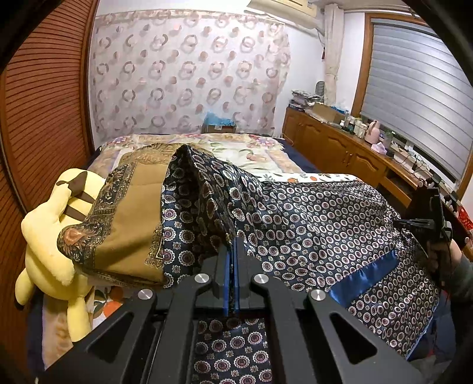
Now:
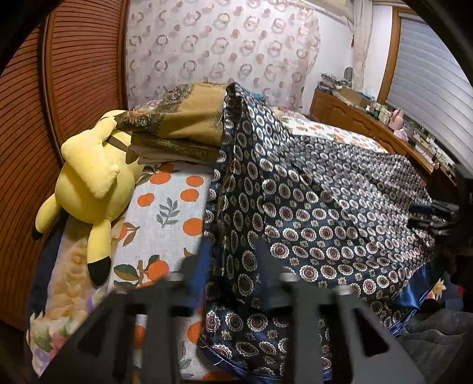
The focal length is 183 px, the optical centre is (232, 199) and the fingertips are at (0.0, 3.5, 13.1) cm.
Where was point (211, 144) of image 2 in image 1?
[153, 281]
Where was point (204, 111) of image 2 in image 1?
[138, 235]
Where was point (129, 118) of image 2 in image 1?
[63, 245]
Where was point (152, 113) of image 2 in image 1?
[82, 243]
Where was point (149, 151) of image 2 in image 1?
[93, 278]
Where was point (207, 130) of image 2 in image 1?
[145, 267]
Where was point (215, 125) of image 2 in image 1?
[155, 256]
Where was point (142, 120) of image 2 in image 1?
[74, 253]
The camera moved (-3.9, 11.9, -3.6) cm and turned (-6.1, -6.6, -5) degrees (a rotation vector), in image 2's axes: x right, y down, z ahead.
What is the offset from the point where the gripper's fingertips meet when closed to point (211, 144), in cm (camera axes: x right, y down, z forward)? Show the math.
In image 1: (153, 281)
Lens distortion: too large to triangulate
Depth by eye ≈ 20.3 cm
Right of the camera ≈ -2.4 cm
Down from the camera ≈ -6.3 cm
Offset = (right, down, depth) − fingertips = (-2.4, -6.3, 20.3) − (0.0, 3.5, 13.1) = (-2.4, -9.8, 7.2) cm
Between the fingers? no
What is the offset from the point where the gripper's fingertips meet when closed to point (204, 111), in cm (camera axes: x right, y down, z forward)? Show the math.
In image 1: (138, 235)
Lens distortion: too large to triangulate
Depth by eye ≈ 20.8 cm
Right of the camera ≈ -3.5 cm
Down from the camera ≈ -11.0 cm
Offset = (right, down, depth) − fingertips = (-3.5, -11.0, 20.8) − (0.0, 3.5, 13.1) = (-3.5, -14.5, 7.7) cm
Between the fingers? no
